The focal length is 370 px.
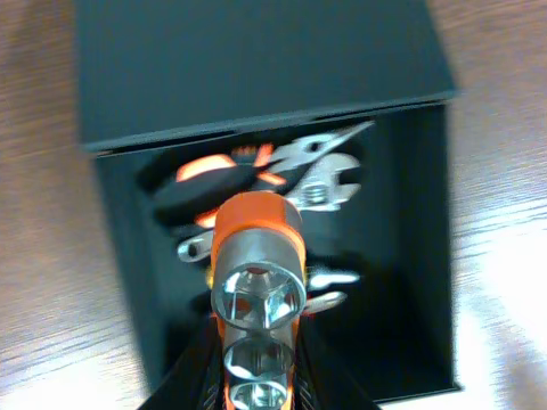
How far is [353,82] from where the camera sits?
191 millimetres

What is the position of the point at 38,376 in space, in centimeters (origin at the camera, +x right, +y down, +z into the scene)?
(-19.0, 13.8, 28.9)

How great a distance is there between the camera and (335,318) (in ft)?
0.993

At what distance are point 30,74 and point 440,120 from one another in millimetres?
269

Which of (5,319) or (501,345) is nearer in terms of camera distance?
(5,319)

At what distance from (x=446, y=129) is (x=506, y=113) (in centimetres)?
11.5

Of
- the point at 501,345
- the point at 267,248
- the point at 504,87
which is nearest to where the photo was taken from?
the point at 267,248

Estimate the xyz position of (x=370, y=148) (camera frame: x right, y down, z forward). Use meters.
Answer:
(0.073, -0.042, 0.280)

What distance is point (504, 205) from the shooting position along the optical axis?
304mm

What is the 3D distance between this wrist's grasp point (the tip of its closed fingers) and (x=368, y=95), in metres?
0.142

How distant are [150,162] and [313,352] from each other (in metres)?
0.219

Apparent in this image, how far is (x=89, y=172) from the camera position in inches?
10.41

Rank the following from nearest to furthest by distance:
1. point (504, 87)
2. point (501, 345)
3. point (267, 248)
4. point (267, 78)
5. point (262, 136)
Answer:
1. point (267, 248)
2. point (267, 78)
3. point (262, 136)
4. point (504, 87)
5. point (501, 345)

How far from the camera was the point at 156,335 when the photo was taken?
26.0 centimetres

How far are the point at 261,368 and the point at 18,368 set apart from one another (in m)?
0.304

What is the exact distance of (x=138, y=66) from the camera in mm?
188

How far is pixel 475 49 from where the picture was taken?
10.92 inches

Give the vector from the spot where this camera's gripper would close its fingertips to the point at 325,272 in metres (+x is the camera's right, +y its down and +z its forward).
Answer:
(0.044, 0.019, 0.196)

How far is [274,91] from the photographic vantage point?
0.615 ft

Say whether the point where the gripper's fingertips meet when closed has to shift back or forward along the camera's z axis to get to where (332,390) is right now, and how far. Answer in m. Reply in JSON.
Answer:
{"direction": "back", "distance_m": 0.035}

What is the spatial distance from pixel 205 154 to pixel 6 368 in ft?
0.773

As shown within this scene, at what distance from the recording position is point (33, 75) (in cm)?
24.8

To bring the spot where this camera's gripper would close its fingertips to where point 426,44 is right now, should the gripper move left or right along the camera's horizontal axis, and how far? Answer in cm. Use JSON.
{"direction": "right", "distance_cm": 8.6}

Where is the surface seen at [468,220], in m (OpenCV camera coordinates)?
(0.158, 0.012, 0.303)

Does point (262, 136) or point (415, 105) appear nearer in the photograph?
point (415, 105)

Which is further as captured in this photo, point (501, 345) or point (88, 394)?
point (501, 345)

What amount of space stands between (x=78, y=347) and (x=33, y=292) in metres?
0.056
